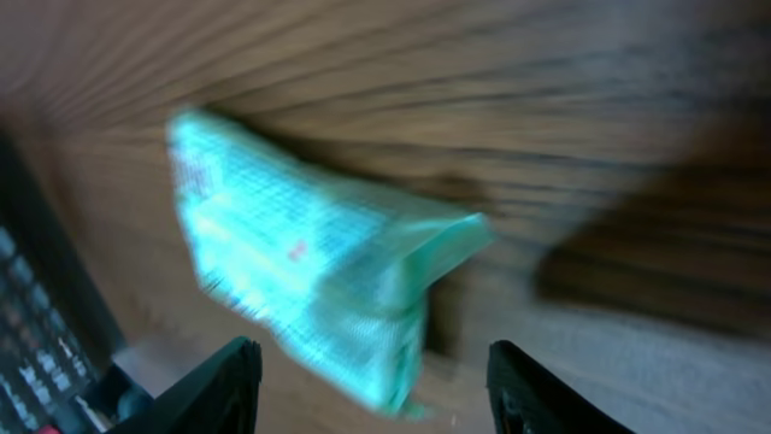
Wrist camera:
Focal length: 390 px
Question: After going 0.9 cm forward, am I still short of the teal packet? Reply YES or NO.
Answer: YES

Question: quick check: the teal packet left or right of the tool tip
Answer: left

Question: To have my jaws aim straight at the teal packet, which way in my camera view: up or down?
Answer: up

